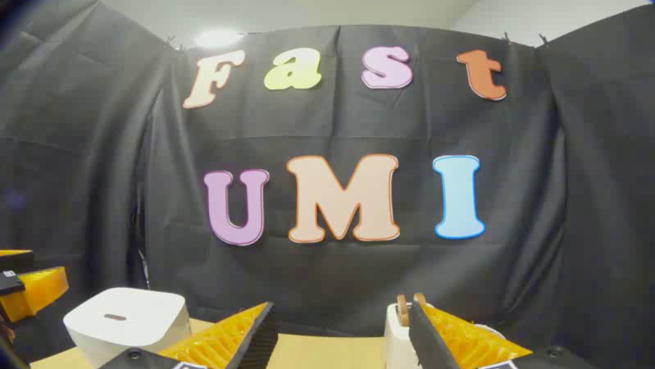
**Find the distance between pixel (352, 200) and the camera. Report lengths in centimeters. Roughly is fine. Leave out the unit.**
87

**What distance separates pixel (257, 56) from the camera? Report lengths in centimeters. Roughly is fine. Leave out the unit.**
105

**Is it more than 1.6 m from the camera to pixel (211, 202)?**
no

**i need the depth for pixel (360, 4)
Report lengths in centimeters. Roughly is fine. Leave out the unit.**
156

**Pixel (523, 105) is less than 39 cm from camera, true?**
no

